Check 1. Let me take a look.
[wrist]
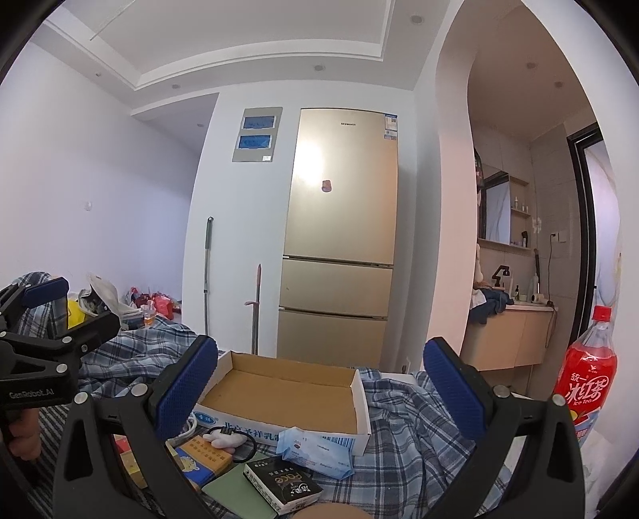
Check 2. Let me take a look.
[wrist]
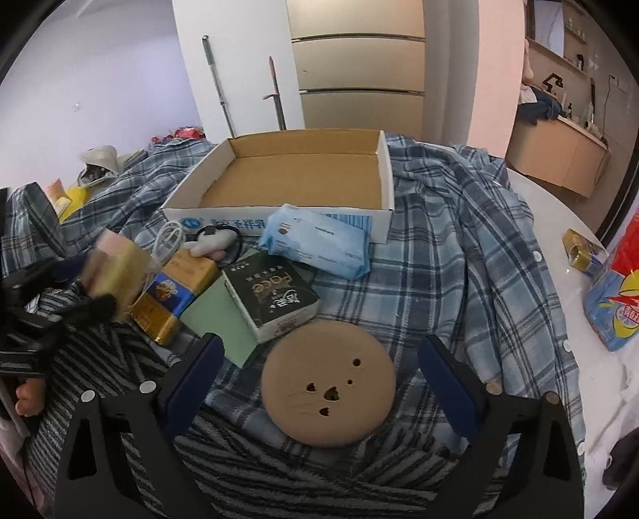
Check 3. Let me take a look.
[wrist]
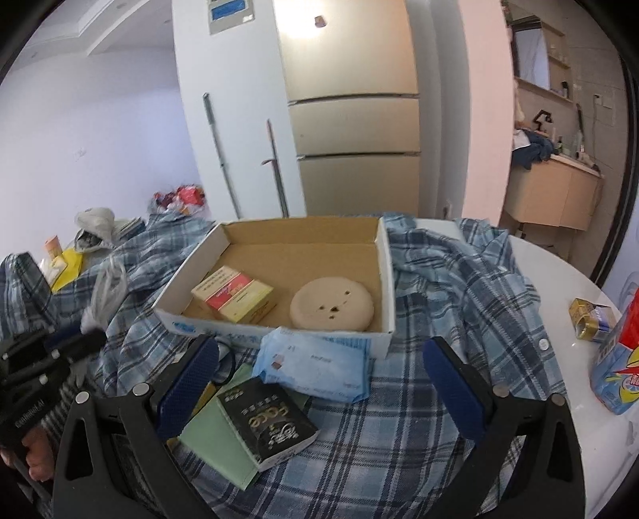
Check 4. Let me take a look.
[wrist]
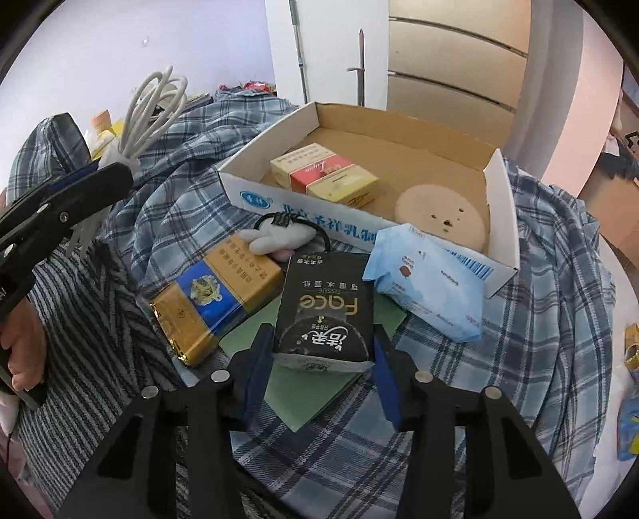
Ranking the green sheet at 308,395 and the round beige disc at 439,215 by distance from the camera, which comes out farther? the round beige disc
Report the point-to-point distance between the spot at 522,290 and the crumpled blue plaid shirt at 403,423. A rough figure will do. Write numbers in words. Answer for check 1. six feet
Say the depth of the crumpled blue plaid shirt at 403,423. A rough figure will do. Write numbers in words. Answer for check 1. one foot
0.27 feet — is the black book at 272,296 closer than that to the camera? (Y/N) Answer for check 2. N
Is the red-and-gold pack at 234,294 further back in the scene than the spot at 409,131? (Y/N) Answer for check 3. N
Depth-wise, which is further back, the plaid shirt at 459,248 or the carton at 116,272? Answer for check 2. the plaid shirt
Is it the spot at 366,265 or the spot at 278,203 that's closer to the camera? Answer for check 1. the spot at 366,265
